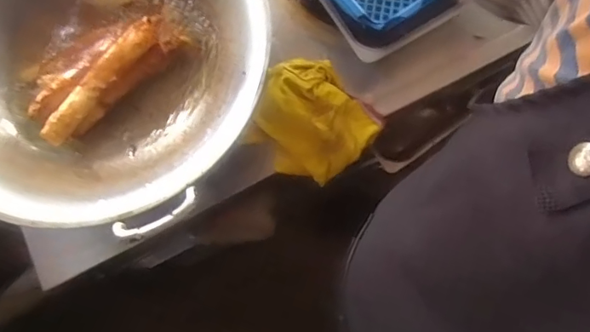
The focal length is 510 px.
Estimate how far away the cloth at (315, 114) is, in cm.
72.5
